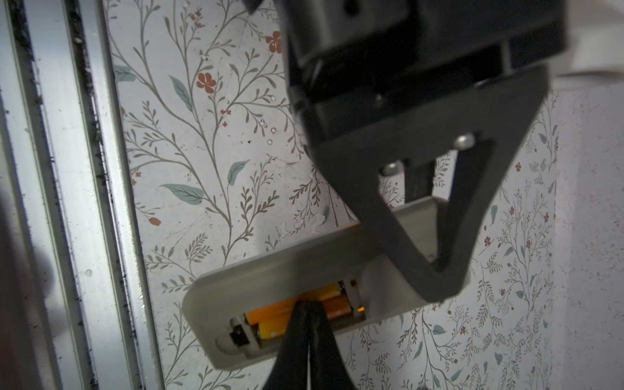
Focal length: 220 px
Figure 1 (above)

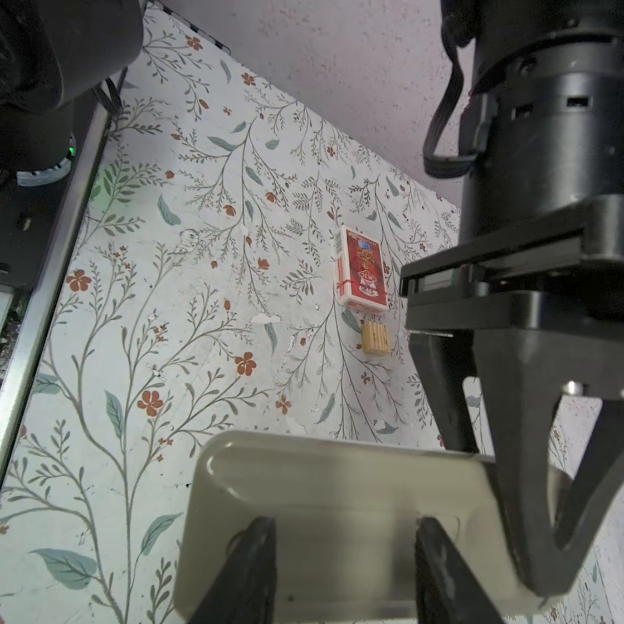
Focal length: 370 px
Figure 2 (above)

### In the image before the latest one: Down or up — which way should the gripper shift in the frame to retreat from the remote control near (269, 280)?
Down.

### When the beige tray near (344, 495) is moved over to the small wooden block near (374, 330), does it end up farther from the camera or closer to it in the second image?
Farther.

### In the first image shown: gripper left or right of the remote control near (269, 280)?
Right.

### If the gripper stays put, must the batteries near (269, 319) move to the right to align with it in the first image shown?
Yes.

